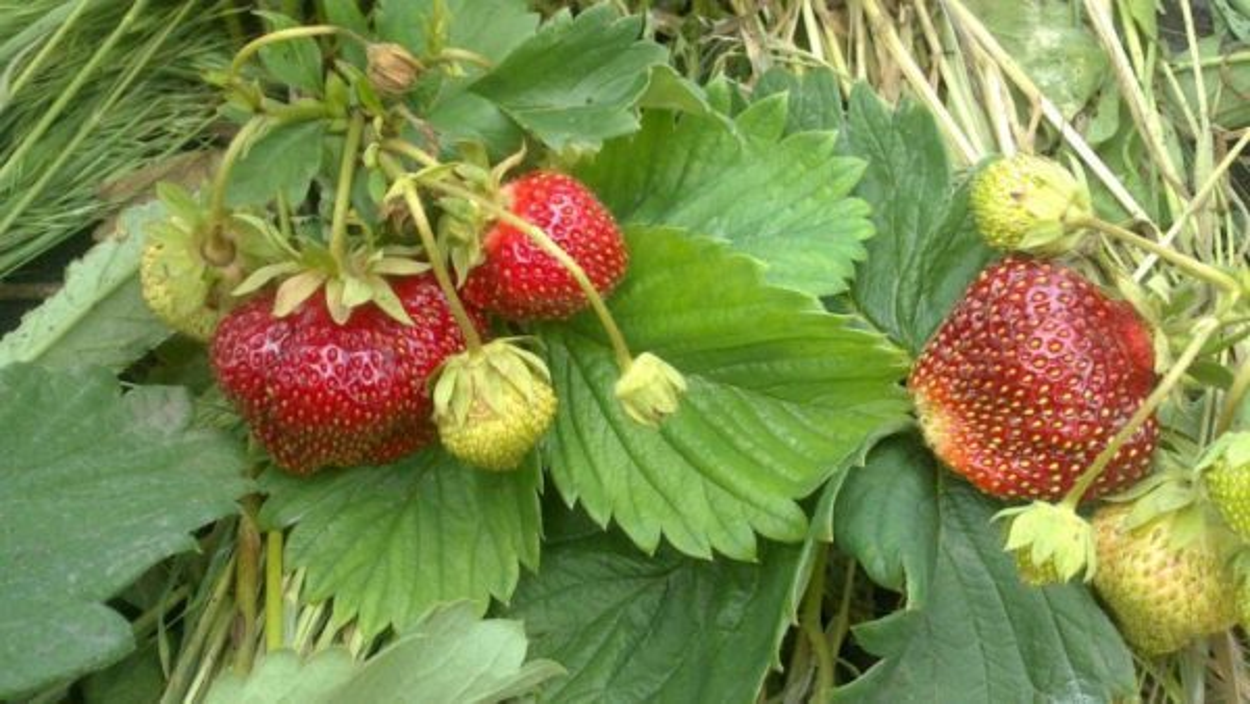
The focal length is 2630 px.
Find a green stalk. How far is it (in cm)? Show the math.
Position in the image: (557, 257)
Endpoints: (434, 182), (632, 355)
Size in the image = sqrt((632 - 434)^2 + (355 - 182)^2) = 263 px
Real size: about 4.0 cm
Depth = focal length * real size / size in the image = 2630 * 4.0 / 263 = 40.0 cm
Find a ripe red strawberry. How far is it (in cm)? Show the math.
Position in the image: (336, 375)
Endpoints: (223, 390), (480, 325)
Size in the image = sqrt((480 - 223)^2 + (390 - 325)^2) = 265 px
Real size: about 4.2 cm
Depth = focal length * real size / size in the image = 2630 * 4.2 / 265 = 41.7 cm
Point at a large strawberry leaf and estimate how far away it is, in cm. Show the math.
Position in the image: (730, 407)
Endpoints: (551, 436), (901, 365)
Size in the image = sqrt((901 - 551)^2 + (436 - 365)^2) = 357 px
Real size: about 5.8 cm
Depth = focal length * real size / size in the image = 2630 * 5.8 / 357 = 42.7 cm
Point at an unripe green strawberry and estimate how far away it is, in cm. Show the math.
Position in the image: (1161, 582)
Endpoints: (1094, 525), (1223, 630)
Size in the image = sqrt((1223 - 1094)^2 + (630 - 525)^2) = 166 px
Real size: about 2.6 cm
Depth = focal length * real size / size in the image = 2630 * 2.6 / 166 = 41.2 cm
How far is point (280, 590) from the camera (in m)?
0.435
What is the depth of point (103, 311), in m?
0.461
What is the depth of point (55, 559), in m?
0.417
